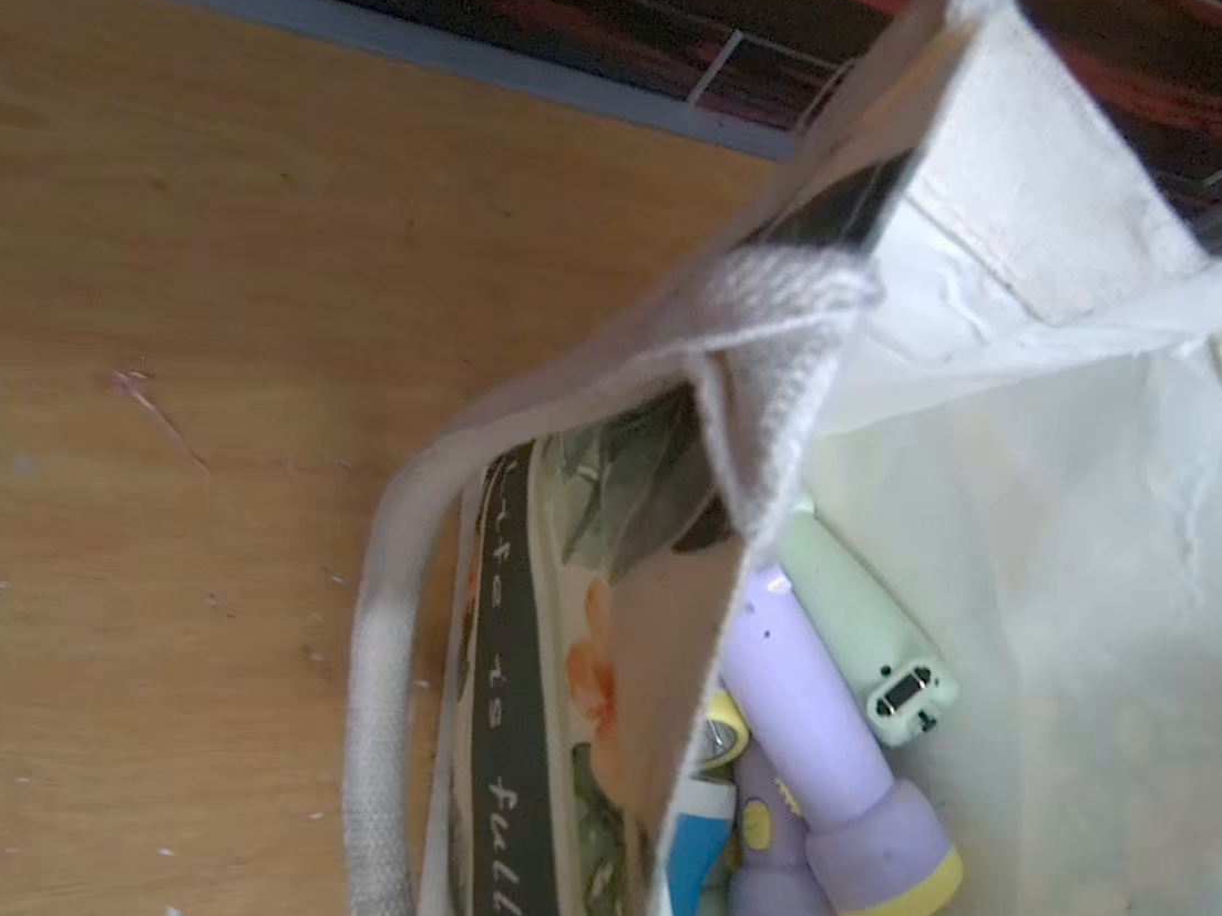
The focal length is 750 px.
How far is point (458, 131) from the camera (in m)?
0.380
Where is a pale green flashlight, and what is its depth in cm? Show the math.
Location: (861, 619)
Opposite edges: (824, 644), (898, 601)
Apparent size = √((898 − 824)² + (644 − 601)²) = 86 px
True size ≈ 2.9 cm
Depth = focal length × true size / apparent size = 750 × 2.9 / 86 = 25.3 cm
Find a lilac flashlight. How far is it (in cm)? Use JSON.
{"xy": [813, 732], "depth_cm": 24.2}
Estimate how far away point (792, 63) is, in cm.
44.0
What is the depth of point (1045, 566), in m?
0.230
